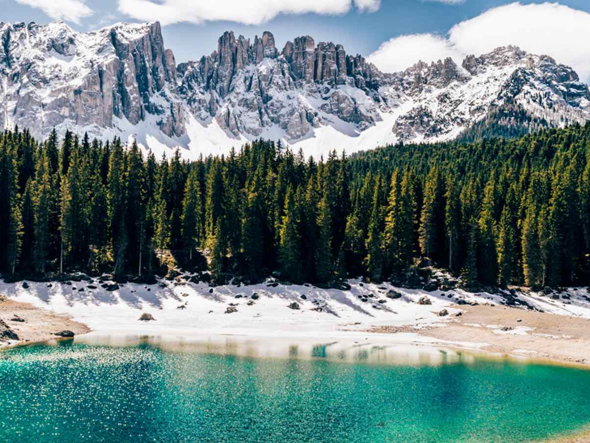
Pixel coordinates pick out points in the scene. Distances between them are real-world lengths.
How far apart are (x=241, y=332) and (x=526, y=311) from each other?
134 feet

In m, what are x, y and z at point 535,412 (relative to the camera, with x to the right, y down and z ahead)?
(15.52, 12.40, 34.75)

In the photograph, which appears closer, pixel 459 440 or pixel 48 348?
pixel 459 440

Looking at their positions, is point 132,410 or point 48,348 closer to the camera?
point 132,410

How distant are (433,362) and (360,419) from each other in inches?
828

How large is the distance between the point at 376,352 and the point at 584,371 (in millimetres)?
18552

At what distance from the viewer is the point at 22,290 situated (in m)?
74.6

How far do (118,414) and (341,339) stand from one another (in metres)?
36.1

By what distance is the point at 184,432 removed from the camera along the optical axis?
27733 millimetres

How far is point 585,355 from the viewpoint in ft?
177

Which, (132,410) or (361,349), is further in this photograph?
(361,349)

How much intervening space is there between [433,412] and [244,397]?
12.5 m

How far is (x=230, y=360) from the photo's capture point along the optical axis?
156ft

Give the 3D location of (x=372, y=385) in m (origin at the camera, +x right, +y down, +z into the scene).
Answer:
(5.87, 12.54, 40.05)

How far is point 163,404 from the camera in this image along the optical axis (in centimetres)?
3279

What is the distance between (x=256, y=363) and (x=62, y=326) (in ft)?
92.4

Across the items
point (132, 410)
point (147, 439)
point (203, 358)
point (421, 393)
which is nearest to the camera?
point (147, 439)

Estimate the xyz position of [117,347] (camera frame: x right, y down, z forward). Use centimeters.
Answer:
(-1817, 1288, 5184)

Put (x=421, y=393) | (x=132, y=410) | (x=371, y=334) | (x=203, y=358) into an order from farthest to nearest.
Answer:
(x=371, y=334), (x=203, y=358), (x=421, y=393), (x=132, y=410)

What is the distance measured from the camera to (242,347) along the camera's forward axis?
5558 cm

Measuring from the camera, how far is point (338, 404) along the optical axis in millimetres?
34821

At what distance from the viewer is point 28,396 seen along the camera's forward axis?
109 ft

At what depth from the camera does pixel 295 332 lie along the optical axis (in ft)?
218
